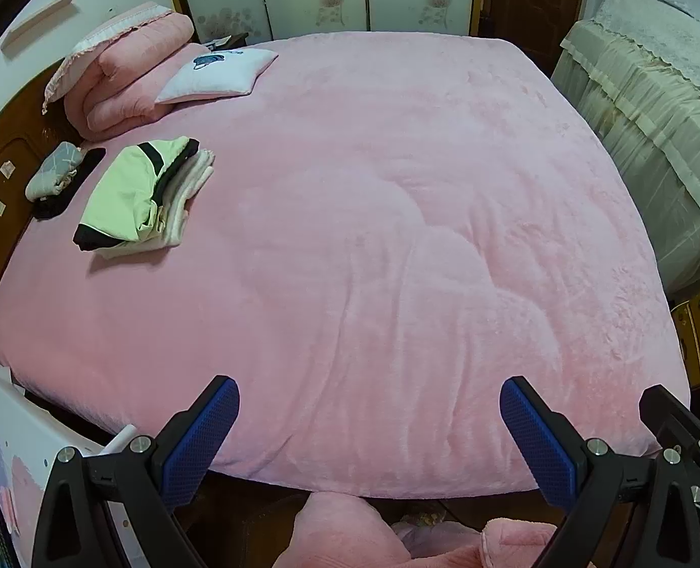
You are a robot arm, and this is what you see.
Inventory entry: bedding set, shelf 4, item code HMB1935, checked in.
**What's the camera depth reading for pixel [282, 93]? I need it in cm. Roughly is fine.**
82 centimetres

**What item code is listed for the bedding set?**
The item code for the bedding set is HMB1935.

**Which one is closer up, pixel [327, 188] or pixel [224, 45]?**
pixel [327, 188]

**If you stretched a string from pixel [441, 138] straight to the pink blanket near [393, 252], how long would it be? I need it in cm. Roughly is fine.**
33 centimetres

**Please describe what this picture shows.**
Two black gripper ends with blue pads reach in from the bottom edge in front of a bed with a pink cover, with folded clothes, a white cushion and rolled-up pink bedding on its left side.

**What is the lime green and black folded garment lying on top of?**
Folded cream-coloured fabric

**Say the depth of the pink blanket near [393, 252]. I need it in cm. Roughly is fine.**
47 centimetres

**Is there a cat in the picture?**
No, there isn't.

